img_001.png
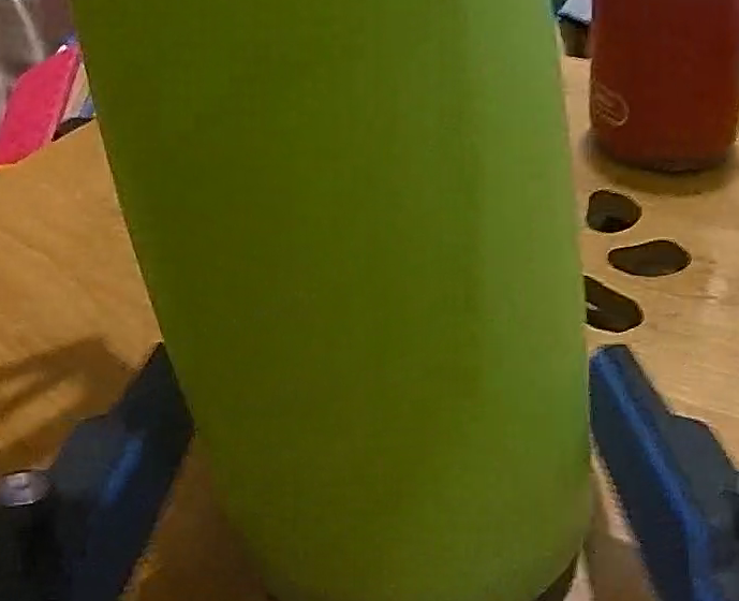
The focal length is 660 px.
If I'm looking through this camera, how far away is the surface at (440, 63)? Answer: That's 6.2 cm.
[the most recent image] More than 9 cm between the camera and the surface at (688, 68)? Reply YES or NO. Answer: YES
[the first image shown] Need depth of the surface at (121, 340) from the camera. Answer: 18.8 cm, roughly.
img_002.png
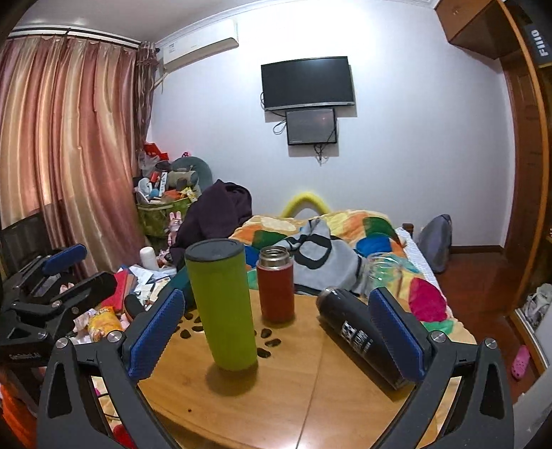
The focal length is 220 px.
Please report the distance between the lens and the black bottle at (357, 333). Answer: I'd estimate 25.6 cm.
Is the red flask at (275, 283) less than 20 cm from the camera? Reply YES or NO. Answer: NO
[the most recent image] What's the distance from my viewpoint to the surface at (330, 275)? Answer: 58.2 cm or so.
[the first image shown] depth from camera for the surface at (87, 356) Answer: It's 18.4 cm away.
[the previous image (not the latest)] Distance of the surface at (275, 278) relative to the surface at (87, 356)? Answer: Roughly 13.7 cm in a straight line.
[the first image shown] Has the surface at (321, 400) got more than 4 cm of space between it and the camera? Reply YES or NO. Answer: YES
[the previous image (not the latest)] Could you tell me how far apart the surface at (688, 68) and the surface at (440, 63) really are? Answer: Best guess: 17.2 cm.
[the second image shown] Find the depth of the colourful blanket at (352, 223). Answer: Somewhere near 101.0 cm.
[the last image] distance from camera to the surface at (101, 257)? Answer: Approximately 142.0 cm.
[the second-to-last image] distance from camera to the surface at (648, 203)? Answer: 20.9 cm, roughly.
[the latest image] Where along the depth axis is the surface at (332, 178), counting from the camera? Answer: The camera is 179.2 cm from the surface at (332, 178).
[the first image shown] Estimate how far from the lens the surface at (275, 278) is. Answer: 6.9 cm, roughly.
